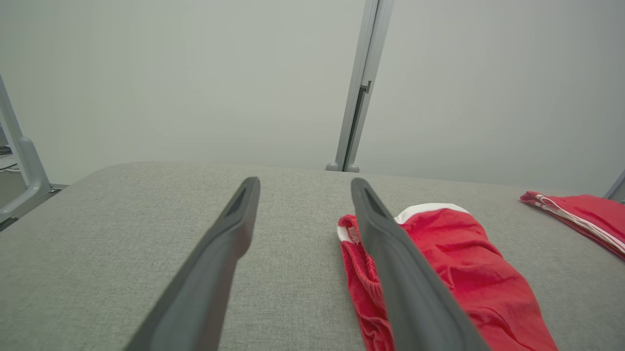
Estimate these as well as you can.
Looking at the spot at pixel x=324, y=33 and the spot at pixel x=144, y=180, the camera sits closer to the spot at pixel x=144, y=180.
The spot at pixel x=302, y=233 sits 29 cm from the camera.
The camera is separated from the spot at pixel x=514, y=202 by 43 cm.
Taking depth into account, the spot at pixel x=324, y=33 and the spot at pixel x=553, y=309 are 67 cm apart.
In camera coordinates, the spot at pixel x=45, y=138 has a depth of 75 cm.
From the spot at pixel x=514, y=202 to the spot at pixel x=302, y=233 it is 41 cm.
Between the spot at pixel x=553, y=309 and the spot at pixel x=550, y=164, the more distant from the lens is the spot at pixel x=550, y=164.
